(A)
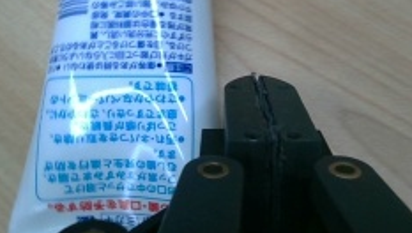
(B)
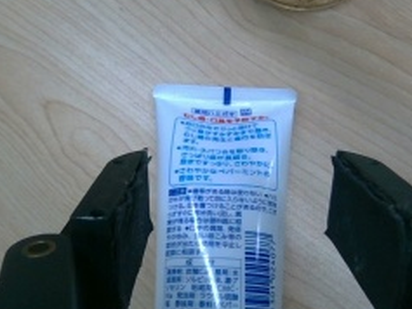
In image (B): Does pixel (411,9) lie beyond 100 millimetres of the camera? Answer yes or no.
Yes
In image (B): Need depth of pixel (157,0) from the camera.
188 millimetres
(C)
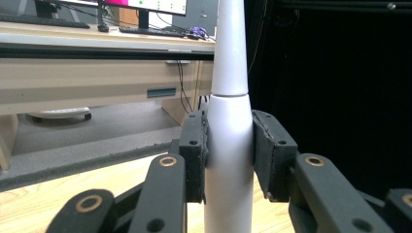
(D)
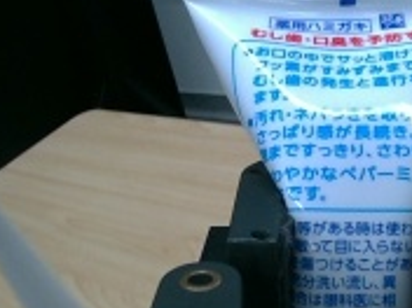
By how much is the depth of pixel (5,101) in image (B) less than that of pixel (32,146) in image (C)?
1086 millimetres
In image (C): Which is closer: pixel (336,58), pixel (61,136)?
Pixel (336,58)
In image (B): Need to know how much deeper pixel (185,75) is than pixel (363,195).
93 millimetres
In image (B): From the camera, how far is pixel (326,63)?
174 millimetres
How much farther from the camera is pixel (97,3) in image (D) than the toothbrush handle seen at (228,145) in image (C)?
1272 millimetres
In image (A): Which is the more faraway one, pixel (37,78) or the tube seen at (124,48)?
Pixel (37,78)
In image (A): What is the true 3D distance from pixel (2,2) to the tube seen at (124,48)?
67 millimetres
